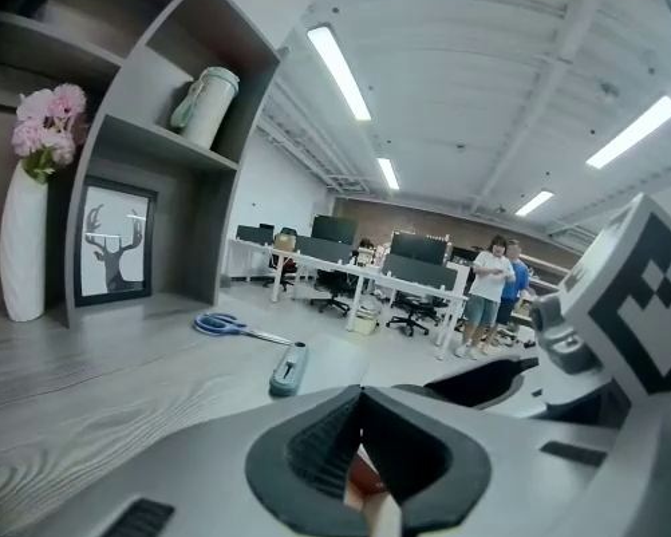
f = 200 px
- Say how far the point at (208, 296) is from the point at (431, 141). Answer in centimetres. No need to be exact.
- 338 cm
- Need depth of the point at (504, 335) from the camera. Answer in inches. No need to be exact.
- 122 in
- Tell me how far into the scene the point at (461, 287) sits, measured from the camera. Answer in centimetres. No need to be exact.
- 190 cm
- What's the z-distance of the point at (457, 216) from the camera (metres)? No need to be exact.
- 4.18 m
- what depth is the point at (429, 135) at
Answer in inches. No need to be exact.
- 98 in
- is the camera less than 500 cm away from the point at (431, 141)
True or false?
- true
